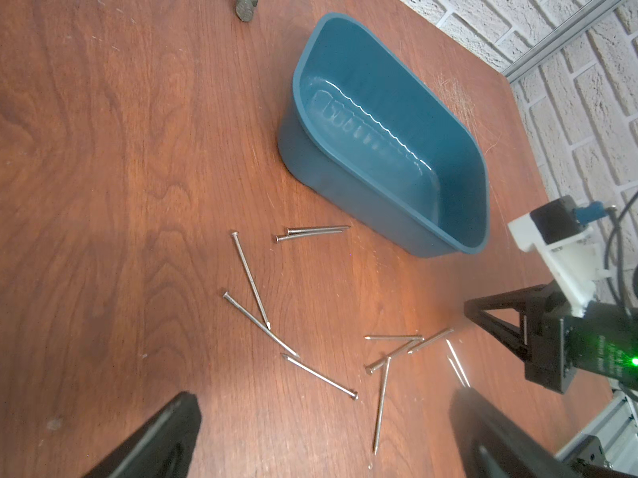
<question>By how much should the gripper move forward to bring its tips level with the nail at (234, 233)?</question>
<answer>~12.7 centimetres</answer>
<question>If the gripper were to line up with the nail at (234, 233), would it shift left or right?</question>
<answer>left</answer>
